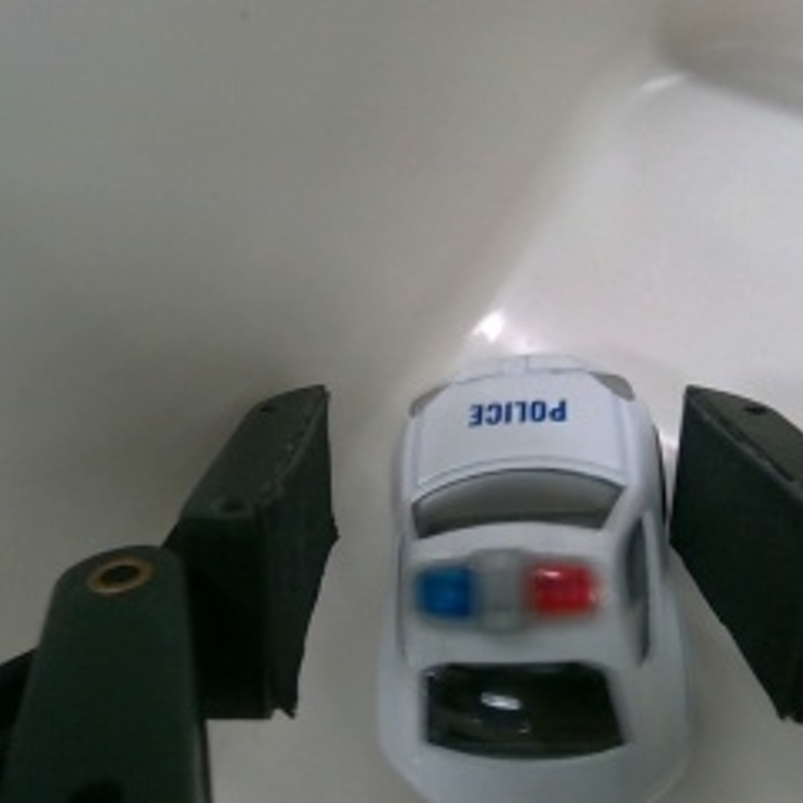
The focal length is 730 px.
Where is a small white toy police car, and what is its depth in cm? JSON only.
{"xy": [533, 660], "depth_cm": 8.1}
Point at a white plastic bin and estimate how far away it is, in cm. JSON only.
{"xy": [115, 215], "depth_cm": 7.1}
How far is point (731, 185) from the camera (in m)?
0.130
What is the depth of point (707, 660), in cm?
10.7
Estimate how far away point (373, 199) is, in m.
0.100
